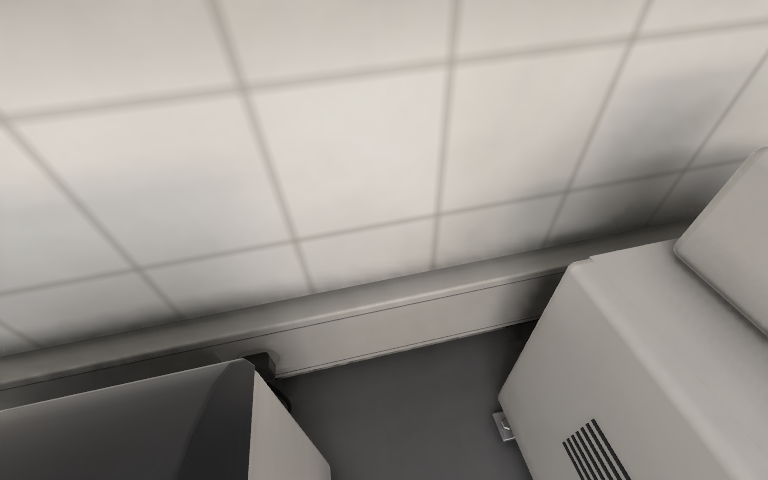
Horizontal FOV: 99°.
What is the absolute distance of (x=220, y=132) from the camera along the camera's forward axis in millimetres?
246

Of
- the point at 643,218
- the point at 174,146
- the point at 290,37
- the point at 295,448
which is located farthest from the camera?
the point at 643,218

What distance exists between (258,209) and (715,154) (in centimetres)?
50.3

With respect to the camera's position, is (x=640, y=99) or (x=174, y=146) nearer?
(x=174, y=146)

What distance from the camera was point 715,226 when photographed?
233mm

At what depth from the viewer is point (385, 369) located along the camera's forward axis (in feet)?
1.774

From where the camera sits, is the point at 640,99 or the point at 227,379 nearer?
the point at 227,379

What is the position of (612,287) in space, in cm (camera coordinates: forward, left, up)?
(25.3, -17.4, -3.6)

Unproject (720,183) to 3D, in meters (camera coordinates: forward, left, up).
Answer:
(0.419, -0.425, 0.071)

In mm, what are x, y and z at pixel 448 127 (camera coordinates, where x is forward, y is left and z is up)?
(283, -55, 96)

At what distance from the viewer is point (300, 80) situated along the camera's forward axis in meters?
0.232

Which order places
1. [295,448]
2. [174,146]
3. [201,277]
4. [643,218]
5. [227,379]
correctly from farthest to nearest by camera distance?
1. [643,218]
2. [201,277]
3. [295,448]
4. [174,146]
5. [227,379]

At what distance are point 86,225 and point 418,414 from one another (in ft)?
1.500

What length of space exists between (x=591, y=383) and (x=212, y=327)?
38.0 cm

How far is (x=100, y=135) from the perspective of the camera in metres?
0.230

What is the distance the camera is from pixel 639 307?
24.0 cm

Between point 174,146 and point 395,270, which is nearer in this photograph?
point 174,146

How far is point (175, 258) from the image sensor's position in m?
0.320

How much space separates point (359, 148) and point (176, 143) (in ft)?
0.450

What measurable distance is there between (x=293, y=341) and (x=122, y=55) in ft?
1.033

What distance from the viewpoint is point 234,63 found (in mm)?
217

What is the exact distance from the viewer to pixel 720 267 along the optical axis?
0.234 meters

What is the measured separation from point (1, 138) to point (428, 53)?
0.293 meters
